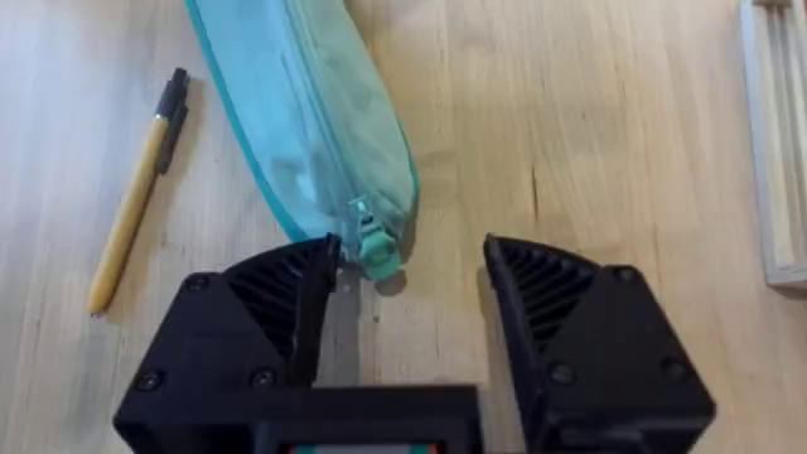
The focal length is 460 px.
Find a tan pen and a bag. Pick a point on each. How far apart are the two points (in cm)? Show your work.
Tan pen: pixel (172, 111), depth ≈ 27.2 cm
Bag: pixel (295, 76), depth ≈ 20.0 cm
Difference in the image plane ≈ 9.0 cm
Depth difference = 27.2 - 20.0 = 7.2 cm
Distance = √(difference in the image plane² + depth difference²) = √(9.0² + 7.2²) = 11.5 cm
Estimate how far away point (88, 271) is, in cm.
25.6
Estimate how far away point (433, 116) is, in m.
0.28
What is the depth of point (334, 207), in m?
0.21
